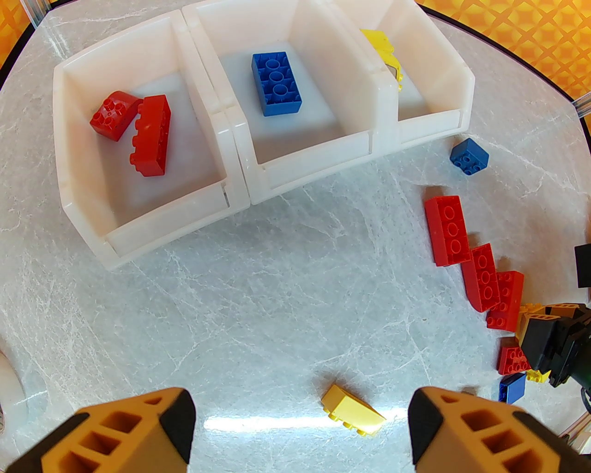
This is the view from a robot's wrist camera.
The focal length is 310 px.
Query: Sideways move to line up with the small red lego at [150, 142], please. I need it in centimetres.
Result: 9.9 cm to the left
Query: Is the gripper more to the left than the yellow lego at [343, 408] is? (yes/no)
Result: yes
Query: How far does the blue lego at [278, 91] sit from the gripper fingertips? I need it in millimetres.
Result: 242 mm
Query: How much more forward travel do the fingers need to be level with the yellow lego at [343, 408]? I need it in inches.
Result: 2.8 in
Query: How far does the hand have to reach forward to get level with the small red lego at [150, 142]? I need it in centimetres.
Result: 16.9 cm
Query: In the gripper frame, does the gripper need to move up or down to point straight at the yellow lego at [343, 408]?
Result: down
